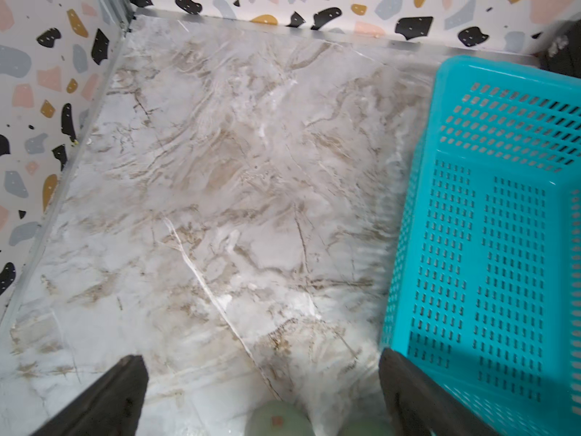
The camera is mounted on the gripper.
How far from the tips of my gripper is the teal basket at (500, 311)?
35.2 cm
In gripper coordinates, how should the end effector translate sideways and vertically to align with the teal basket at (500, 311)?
28.7 cm to the right, 13.0 cm down
